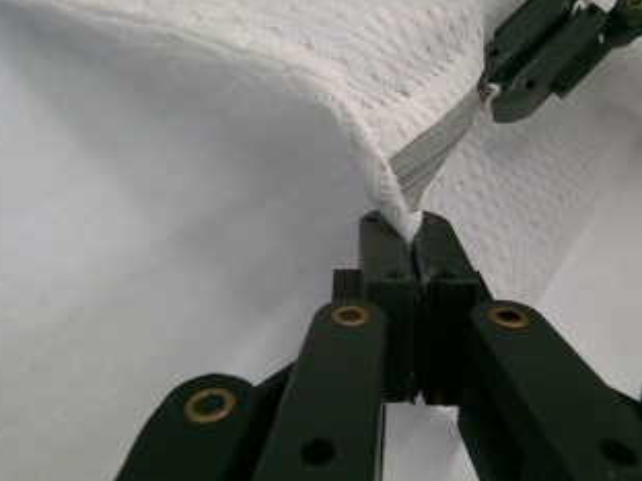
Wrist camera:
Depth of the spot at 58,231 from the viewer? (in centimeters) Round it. 11 centimeters.
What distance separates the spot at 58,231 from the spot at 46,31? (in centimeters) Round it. 6 centimeters.
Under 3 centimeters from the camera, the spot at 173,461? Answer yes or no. No.
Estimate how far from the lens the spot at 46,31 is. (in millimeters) 128 millimeters.
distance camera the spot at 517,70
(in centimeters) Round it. 14 centimeters.
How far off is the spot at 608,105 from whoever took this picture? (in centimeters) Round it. 24 centimeters.
